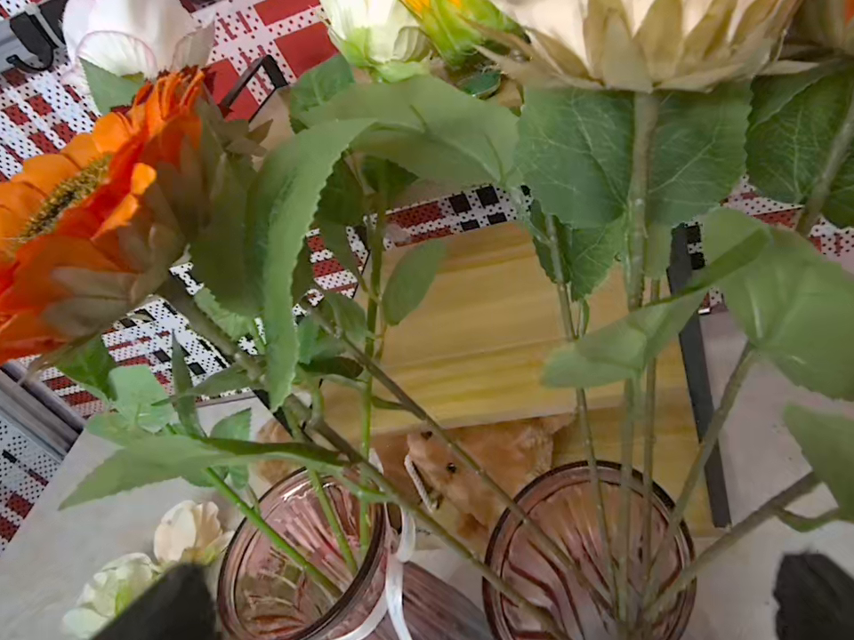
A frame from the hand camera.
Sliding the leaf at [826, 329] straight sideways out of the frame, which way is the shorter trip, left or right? Right
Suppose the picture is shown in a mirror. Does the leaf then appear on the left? Yes
